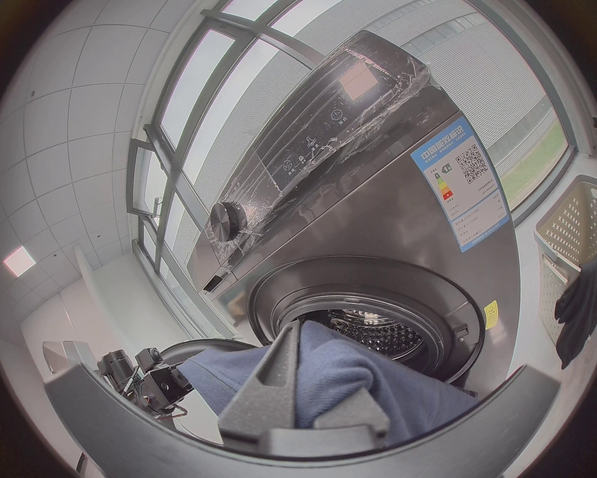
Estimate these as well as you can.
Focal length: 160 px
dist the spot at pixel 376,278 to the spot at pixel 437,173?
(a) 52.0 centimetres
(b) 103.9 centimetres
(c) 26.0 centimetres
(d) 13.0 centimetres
(d) 13.0 centimetres

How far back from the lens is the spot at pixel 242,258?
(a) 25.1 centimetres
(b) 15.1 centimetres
(a) 25.1 centimetres

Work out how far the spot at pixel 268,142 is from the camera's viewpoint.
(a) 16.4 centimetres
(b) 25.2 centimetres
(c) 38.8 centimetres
(a) 16.4 centimetres

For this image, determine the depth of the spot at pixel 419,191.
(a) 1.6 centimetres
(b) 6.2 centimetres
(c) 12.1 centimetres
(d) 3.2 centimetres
(c) 12.1 centimetres

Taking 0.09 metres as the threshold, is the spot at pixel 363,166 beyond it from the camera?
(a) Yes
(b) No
(a) Yes

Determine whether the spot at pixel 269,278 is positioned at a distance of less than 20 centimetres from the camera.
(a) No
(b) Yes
(a) No

